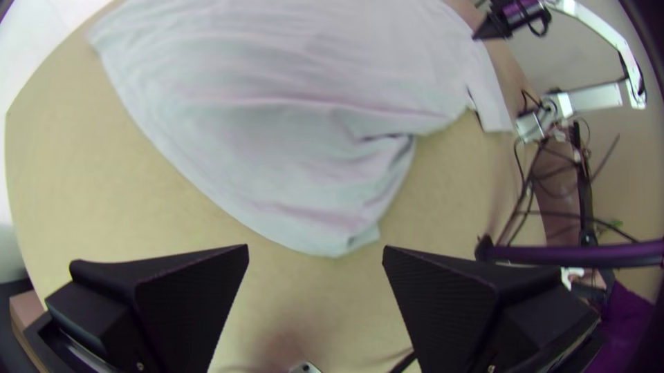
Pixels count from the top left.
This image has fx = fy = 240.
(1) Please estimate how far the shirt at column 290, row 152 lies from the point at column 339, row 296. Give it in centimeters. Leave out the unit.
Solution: 16.2
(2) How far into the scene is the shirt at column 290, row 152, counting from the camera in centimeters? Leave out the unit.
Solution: 24.6
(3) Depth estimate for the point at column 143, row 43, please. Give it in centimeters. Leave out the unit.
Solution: 21.4
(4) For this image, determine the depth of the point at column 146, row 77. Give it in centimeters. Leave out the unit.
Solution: 21.3
